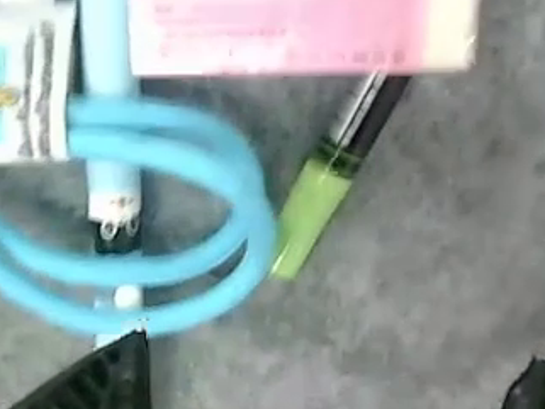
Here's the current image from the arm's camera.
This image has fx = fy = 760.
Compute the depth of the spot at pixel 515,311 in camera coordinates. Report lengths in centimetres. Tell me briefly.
The spot at pixel 515,311 sits about 17.7 cm away.
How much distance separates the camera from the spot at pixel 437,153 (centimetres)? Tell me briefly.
Roughly 16.4 cm from the viewpoint.
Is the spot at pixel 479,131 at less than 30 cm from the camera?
Yes
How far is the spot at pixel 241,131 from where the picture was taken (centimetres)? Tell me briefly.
15.9 cm, roughly.
